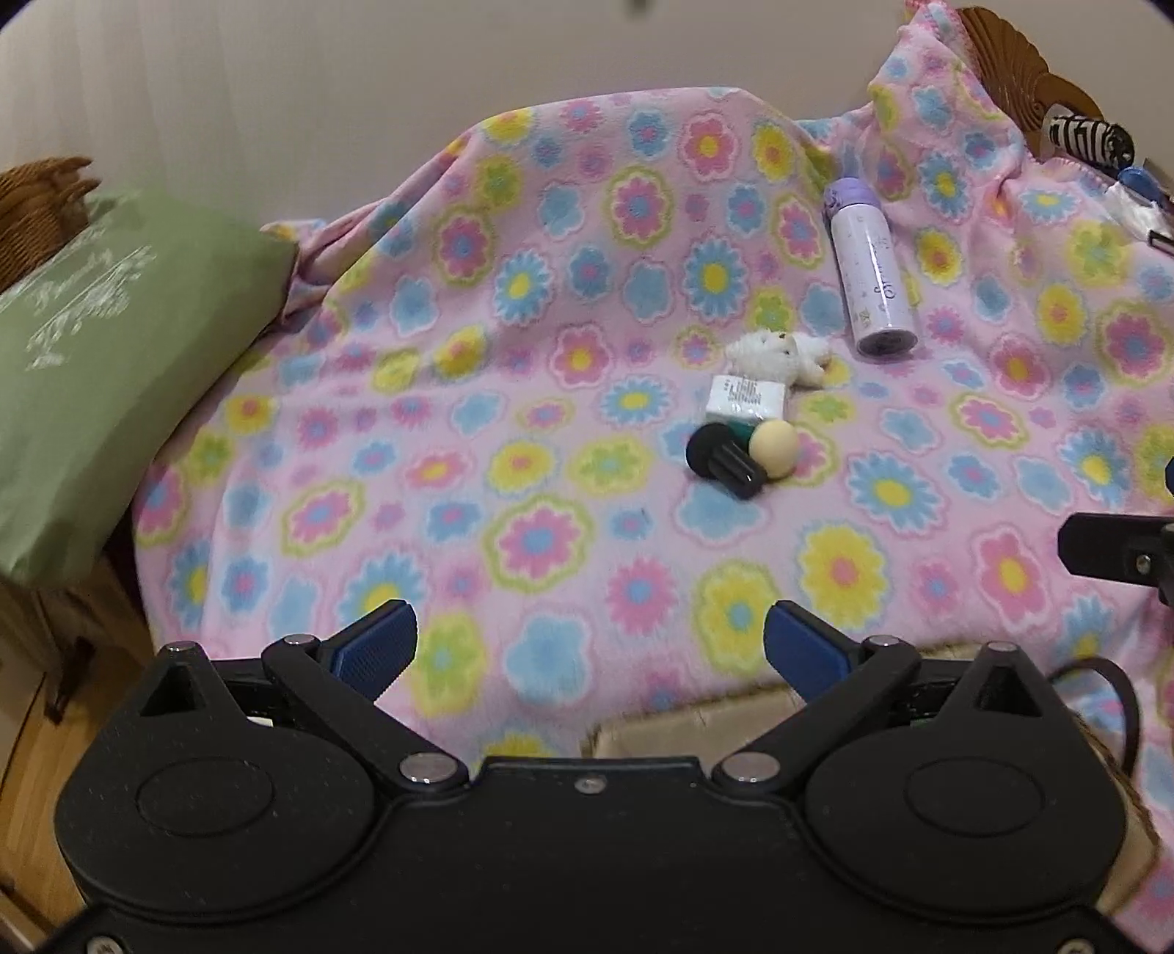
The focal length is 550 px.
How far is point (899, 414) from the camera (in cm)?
38.9
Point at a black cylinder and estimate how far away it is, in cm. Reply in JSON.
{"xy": [723, 459], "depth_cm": 34.4}
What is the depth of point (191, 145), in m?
0.447
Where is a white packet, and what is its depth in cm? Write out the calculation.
Pixel: (745, 401)
Edge pixels: (708, 395), (784, 406)
Apparent size = sqrt((784 - 708)^2 + (406 - 395)^2) = 77 px
Physical size: about 5.8 cm
Depth = focal length * physical size / apparent size = 550 * 5.8 / 77 = 41.4 cm
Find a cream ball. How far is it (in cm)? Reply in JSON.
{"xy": [776, 446], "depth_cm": 34.2}
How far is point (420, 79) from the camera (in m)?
0.451
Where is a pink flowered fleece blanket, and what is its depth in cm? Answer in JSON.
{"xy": [558, 412], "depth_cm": 46.2}
